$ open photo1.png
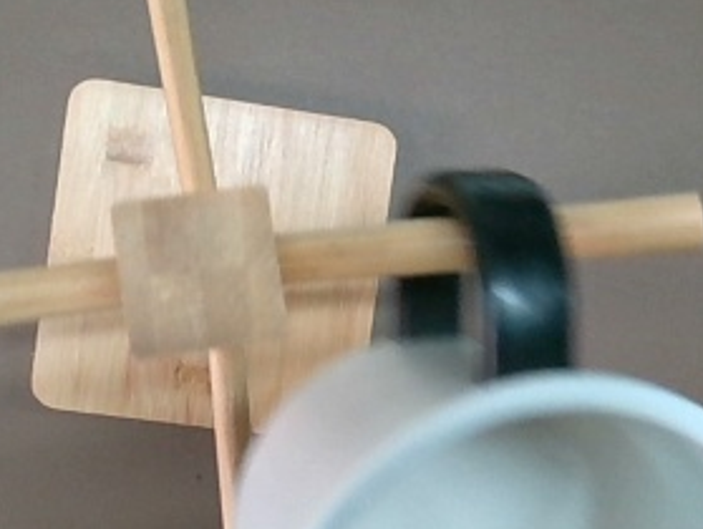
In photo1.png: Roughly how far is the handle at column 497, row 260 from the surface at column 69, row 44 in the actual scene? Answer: 37.5 centimeters.
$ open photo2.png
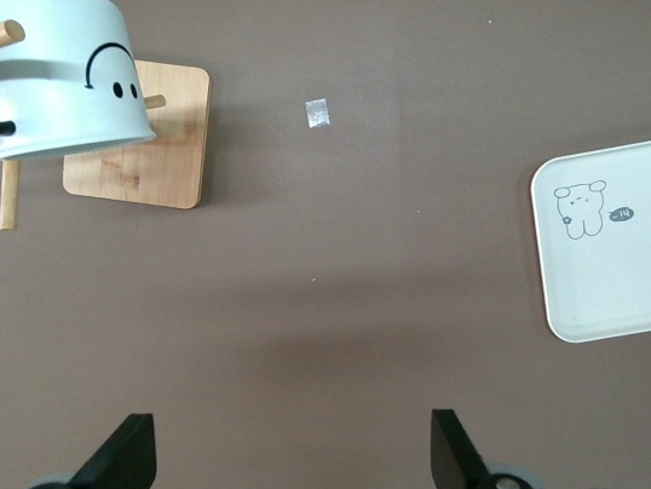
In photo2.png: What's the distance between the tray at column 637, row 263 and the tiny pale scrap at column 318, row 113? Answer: 40.8 centimeters.
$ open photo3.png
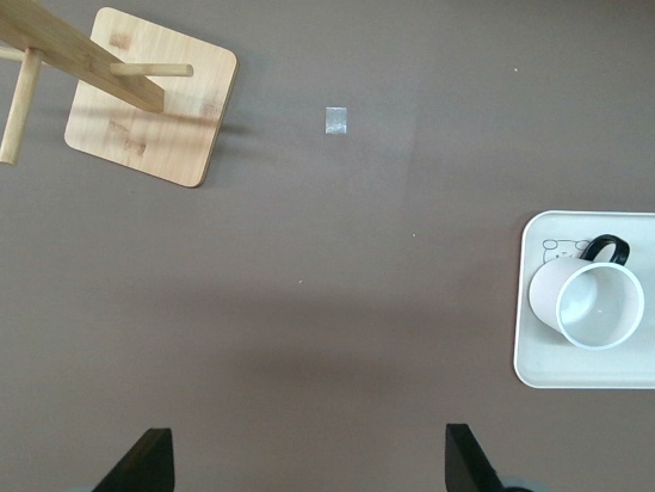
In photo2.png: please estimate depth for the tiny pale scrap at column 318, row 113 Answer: 53.4 centimeters.
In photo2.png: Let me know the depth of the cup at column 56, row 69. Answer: 24.5 centimeters.
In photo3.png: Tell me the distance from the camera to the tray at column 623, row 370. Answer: 55.9 centimeters.
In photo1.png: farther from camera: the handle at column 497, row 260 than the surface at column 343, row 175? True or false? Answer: False.
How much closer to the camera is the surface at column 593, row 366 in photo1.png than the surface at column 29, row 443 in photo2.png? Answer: 8.2 centimeters.
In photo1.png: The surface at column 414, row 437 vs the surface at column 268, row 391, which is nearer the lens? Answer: The surface at column 414, row 437.
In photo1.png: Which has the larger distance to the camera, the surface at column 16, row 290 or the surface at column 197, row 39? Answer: The surface at column 197, row 39.
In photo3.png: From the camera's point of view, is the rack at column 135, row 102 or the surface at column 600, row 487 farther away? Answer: The surface at column 600, row 487.
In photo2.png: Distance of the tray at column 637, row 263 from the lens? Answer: 54.1 centimeters.
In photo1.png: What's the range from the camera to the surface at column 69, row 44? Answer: 47.7 centimeters.
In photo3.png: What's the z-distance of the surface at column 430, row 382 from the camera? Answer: 56.2 centimeters.
